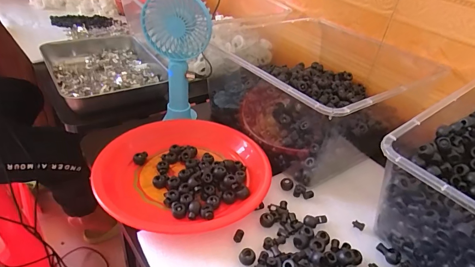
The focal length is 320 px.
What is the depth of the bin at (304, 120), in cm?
59.7
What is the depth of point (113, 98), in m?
0.63
